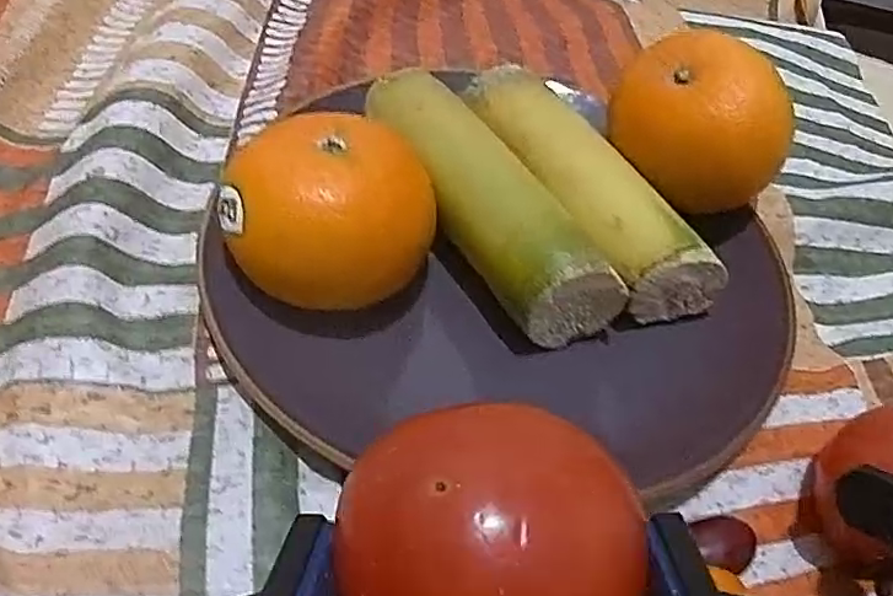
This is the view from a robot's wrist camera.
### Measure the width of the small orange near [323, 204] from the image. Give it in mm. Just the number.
63

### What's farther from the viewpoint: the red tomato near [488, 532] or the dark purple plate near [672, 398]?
dark purple plate

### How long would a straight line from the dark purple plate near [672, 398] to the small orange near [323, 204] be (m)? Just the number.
0.116

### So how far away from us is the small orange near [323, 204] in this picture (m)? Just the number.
0.195

